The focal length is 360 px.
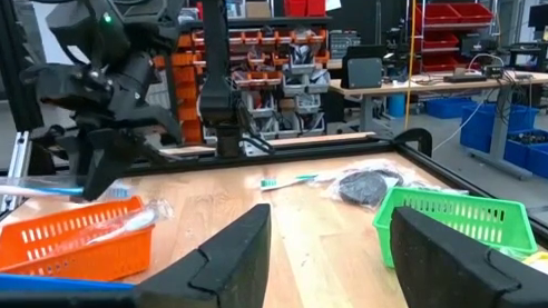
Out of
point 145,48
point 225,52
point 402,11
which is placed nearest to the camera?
point 145,48

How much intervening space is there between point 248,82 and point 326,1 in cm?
74.5

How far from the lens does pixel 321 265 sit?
412 mm

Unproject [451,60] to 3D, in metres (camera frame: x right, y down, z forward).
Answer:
(1.690, -0.889, 3.353)

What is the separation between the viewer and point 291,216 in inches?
20.93

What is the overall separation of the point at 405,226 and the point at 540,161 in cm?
325.5

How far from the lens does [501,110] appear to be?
9.189ft

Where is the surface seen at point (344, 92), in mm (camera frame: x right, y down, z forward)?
(469, -404, 2378)

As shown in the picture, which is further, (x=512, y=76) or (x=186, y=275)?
(x=512, y=76)

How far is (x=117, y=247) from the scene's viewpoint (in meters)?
0.39

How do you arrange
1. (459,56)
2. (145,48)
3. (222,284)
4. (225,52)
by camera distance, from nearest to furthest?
(222,284) → (145,48) → (225,52) → (459,56)

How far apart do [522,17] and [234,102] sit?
5301 mm

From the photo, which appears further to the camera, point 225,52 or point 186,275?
point 225,52

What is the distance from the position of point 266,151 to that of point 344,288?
0.45 metres

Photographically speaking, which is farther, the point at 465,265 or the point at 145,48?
the point at 145,48

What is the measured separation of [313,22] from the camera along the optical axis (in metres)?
2.35

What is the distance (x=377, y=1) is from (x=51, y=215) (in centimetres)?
429.9

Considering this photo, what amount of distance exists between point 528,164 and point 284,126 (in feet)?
6.46

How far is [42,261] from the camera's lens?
1.176 feet

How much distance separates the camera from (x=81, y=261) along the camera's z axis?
1.243ft

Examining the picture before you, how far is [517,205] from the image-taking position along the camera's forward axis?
1.300ft

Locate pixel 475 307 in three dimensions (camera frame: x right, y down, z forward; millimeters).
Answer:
(36, 28, 62)

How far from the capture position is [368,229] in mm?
479
